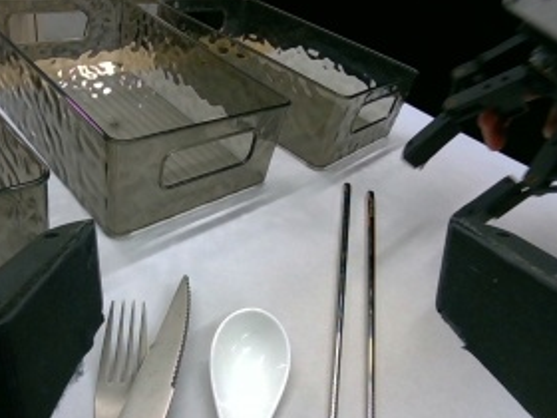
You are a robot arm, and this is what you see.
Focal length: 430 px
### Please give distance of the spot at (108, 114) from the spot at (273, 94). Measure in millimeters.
165 millimeters

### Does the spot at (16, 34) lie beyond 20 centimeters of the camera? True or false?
true

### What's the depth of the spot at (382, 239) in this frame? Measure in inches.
14.1 inches

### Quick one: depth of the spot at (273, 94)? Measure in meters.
0.338 meters

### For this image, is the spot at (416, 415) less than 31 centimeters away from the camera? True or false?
true

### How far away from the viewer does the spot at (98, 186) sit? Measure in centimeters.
26.2 centimeters

